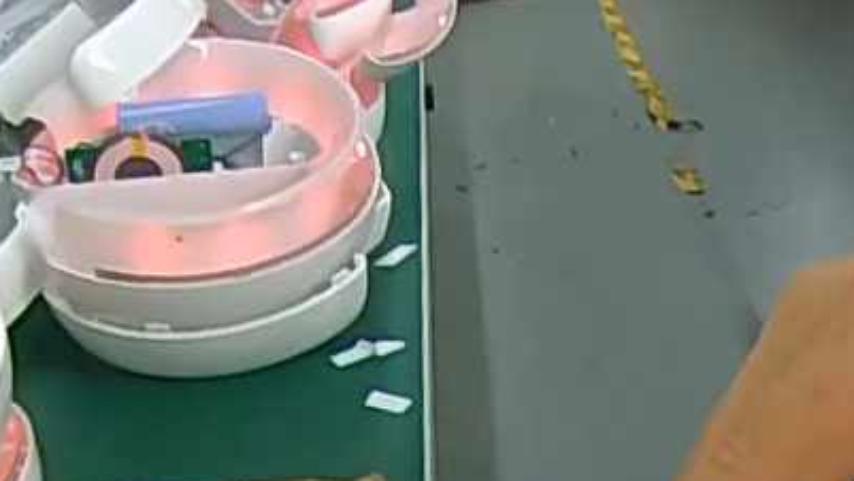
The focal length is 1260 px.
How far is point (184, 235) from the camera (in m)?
0.493
